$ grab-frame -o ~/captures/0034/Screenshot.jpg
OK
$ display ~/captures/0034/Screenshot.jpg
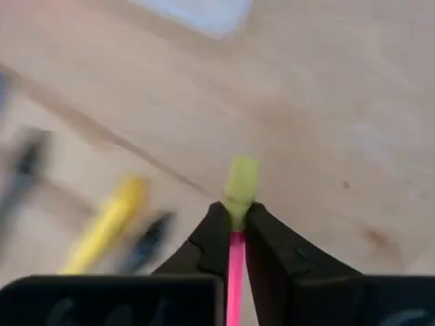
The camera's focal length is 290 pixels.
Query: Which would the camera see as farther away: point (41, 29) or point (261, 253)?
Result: point (41, 29)
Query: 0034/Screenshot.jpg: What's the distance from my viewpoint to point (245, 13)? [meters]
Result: 0.146 m
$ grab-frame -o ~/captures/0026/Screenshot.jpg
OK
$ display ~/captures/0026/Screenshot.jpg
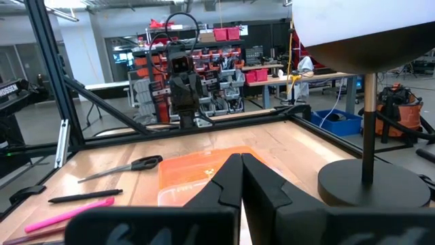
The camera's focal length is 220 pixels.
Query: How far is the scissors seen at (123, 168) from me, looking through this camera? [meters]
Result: 0.554 m
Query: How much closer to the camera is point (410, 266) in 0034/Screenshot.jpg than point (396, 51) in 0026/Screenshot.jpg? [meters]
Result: 0.101 m
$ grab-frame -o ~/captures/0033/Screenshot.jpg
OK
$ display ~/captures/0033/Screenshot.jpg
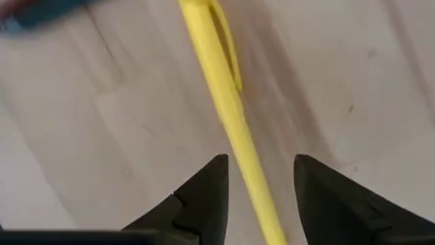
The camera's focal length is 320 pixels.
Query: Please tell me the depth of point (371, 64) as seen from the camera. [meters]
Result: 0.125 m
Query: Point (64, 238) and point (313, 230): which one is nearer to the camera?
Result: point (64, 238)
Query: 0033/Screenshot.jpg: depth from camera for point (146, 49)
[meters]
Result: 0.139 m
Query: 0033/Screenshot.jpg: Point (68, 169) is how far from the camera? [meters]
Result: 0.162 m
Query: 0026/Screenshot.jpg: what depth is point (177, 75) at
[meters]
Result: 0.561 m
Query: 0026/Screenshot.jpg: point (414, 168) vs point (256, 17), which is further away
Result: point (256, 17)
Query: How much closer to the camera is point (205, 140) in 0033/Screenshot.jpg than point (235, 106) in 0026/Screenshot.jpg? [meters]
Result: 2.282 m
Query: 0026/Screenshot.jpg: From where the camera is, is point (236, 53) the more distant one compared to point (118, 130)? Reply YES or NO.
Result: YES
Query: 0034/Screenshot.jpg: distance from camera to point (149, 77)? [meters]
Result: 0.160 m
